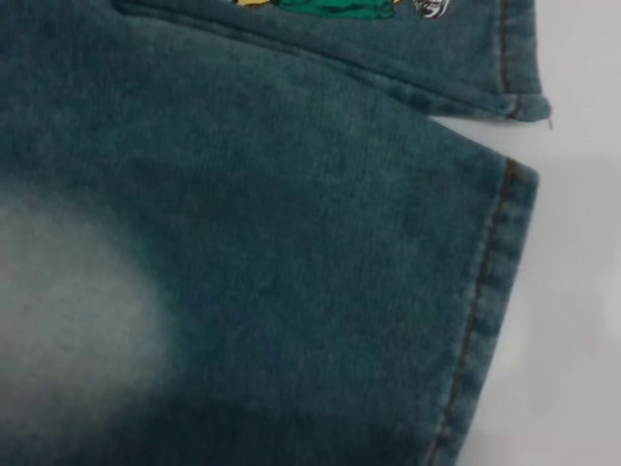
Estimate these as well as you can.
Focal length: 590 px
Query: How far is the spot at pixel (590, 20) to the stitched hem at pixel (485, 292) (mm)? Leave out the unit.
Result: 133
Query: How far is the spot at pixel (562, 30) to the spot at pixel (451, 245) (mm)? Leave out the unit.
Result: 109
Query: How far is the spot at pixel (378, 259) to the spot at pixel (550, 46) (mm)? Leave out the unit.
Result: 121
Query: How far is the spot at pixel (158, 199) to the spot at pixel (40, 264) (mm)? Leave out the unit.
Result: 52
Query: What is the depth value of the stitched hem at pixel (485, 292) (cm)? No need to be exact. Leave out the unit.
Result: 24
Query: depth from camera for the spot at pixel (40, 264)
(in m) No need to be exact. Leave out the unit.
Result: 0.23
